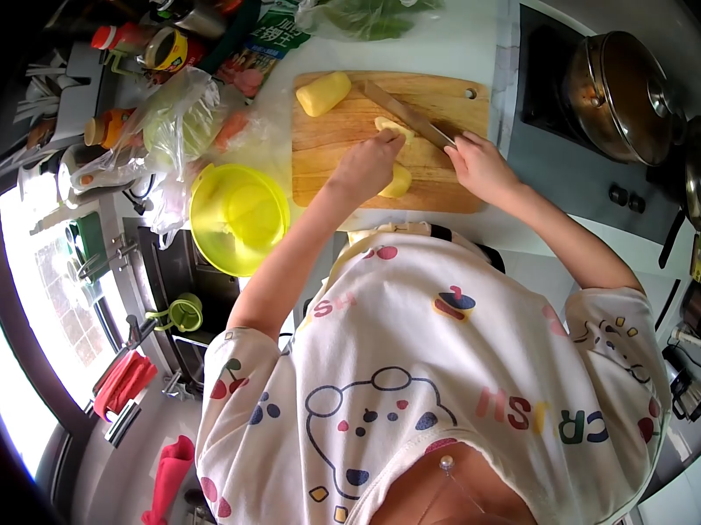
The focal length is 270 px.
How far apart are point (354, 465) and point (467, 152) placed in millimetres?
362

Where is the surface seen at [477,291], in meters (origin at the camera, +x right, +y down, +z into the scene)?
(0.122, 0.028, 0.239)

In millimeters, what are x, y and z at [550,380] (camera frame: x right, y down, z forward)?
(153, 95, 153)

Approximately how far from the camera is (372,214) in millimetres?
502

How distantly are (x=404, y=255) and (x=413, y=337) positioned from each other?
0.117 metres

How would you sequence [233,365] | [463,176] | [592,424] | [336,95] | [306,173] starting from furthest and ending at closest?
[306,173] > [336,95] > [463,176] > [233,365] > [592,424]

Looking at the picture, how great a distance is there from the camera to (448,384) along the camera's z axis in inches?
7.51

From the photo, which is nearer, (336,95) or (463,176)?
(463,176)

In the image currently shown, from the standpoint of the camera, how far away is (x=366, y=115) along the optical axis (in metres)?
0.415

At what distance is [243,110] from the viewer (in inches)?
16.26

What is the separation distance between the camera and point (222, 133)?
418mm

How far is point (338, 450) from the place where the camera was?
159 mm

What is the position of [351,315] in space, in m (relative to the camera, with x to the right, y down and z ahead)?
(0.001, 0.050, 0.256)

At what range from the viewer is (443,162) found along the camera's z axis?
1.428 feet

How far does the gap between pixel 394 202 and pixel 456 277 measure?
239 mm

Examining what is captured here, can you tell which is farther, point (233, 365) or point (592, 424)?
point (233, 365)

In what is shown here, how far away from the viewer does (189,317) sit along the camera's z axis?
81.6 cm

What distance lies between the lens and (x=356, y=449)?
0.525 feet

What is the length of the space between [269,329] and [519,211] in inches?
14.54

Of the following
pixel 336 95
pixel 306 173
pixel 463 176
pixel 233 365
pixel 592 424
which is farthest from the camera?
pixel 306 173

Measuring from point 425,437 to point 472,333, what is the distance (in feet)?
0.357

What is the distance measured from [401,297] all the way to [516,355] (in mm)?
125

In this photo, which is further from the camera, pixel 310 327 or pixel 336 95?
pixel 336 95
